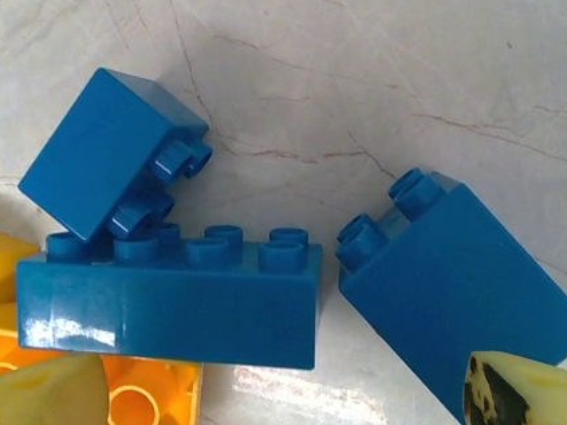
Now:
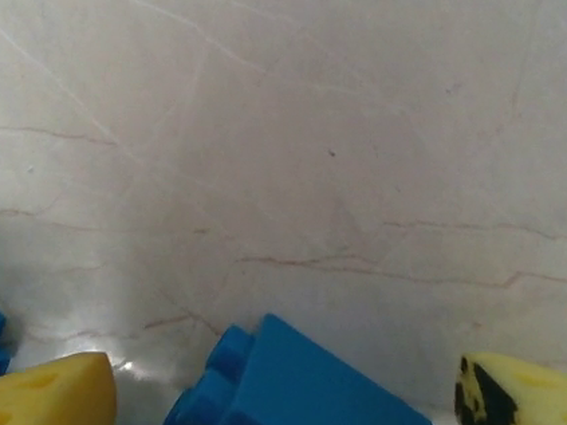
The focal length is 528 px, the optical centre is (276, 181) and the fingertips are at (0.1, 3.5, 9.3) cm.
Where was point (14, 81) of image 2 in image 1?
out of view
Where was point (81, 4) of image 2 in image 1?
out of view
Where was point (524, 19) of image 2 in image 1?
out of view
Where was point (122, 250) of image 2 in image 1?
[324, 89]
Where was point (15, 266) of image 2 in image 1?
[230, 86]
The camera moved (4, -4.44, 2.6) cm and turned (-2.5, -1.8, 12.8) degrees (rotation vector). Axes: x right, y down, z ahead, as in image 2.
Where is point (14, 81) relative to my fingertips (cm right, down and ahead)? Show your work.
Same point in image 1: out of view, so can't triangulate
Depth ≈ 10.0 cm
Right of the camera = (x - centre x) · depth / focal length = (14 - 276) · 10.0 / 528 = -5.0 cm
Down from the camera = (y - centre y) · depth / focal length = (81 - 181) · 10.0 / 528 = -1.9 cm
Offset = (right, down, depth) - fingertips = (-5.0, -1.9, 10.0) - (0.1, 3.5, 9.3) = (-5.1, -5.4, 0.7) cm
Between the fingers? no
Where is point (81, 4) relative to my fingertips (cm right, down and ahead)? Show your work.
Same point in image 1: out of view, so can't triangulate
Depth ≈ 9.6 cm
Right of the camera = (x - centre x) · depth / focal length = (81 - 276) · 9.6 / 528 = -3.5 cm
Down from the camera = (y - centre y) · depth / focal length = (4 - 181) · 9.6 / 528 = -3.2 cm
Offset = (right, down, depth) - fingertips = (-3.5, -3.2, 9.6) - (0.1, 3.5, 9.3) = (-3.6, -6.7, 0.3) cm
Between the fingers? no
